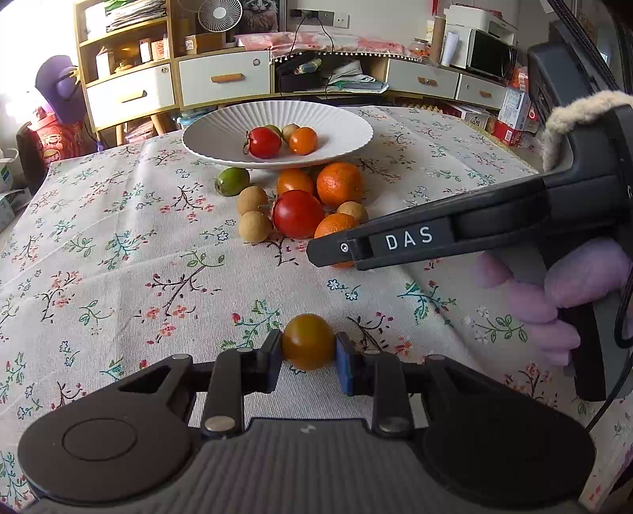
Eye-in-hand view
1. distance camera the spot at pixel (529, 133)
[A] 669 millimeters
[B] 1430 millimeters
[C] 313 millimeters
[B] 1430 millimeters
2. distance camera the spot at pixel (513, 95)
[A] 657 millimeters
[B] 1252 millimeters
[B] 1252 millimeters
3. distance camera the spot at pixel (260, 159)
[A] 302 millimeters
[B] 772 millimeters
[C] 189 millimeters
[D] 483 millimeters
[A] 302 millimeters
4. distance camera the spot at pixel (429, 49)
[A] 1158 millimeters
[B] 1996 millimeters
[A] 1158 millimeters
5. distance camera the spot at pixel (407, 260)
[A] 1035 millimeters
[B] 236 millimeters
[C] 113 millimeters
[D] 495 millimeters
[C] 113 millimeters
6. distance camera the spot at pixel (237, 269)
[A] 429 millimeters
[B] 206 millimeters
[B] 206 millimeters
